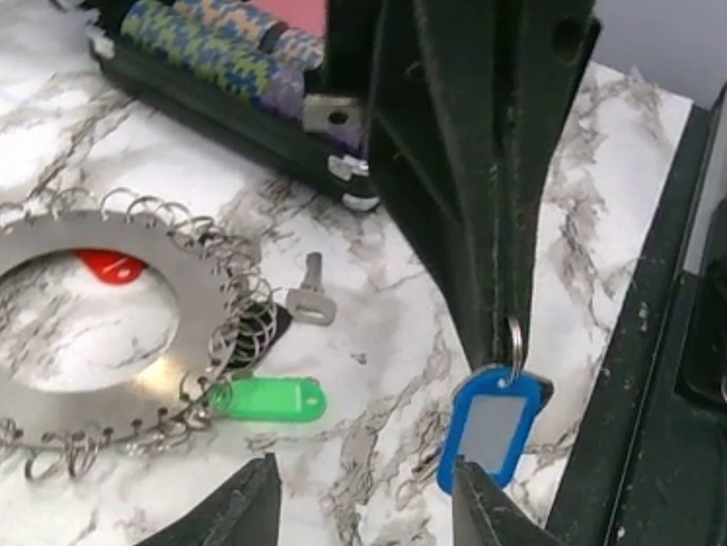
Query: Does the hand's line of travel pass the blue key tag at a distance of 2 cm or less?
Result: no
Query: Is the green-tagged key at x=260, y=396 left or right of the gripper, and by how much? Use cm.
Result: left: 5.3 cm
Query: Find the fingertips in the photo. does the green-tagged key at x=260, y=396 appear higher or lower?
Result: higher
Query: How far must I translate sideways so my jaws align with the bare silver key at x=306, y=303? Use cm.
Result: left: 3.8 cm
